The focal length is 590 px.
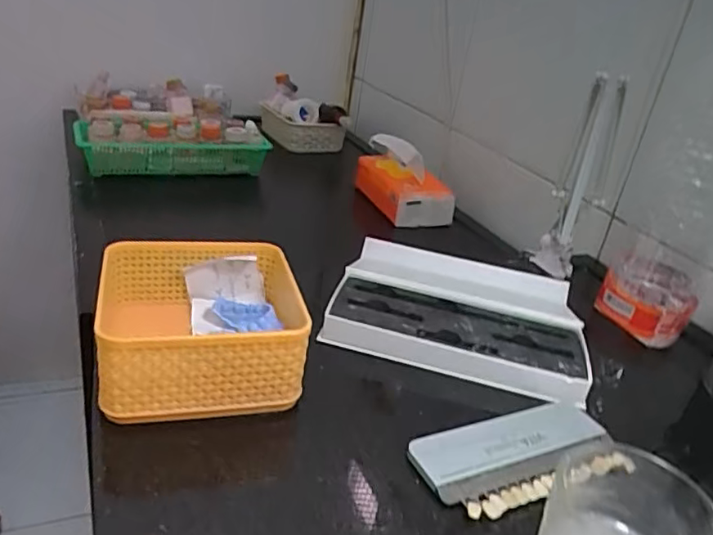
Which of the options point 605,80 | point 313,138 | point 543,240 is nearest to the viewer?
point 605,80

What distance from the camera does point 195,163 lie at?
971 mm

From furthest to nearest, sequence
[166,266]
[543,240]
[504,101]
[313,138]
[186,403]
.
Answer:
[313,138] → [504,101] → [543,240] → [166,266] → [186,403]

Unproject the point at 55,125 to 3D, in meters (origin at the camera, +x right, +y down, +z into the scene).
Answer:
(-0.626, -0.295, 1.232)

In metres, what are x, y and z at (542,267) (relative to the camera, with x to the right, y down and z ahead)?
(0.219, 0.000, 0.699)

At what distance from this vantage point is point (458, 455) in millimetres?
378

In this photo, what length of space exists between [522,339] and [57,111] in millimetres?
1113

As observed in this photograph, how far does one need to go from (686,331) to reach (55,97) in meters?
1.204

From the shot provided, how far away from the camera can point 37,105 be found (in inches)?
49.25

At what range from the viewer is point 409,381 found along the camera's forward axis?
18.72 inches

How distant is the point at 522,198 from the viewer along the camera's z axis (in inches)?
38.51

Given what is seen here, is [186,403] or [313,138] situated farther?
[313,138]

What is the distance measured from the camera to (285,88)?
121.6 centimetres

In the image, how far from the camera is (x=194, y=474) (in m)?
0.399

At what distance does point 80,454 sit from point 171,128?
3.019 ft

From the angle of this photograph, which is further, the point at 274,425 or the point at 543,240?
the point at 543,240

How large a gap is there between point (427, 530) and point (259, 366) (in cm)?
13.8

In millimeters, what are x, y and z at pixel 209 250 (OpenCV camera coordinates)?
(-114, -13, 459)

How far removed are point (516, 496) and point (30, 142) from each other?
130.0 cm

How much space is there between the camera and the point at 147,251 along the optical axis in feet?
1.467

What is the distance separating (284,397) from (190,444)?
0.227 ft

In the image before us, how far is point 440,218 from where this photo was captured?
2.962 feet
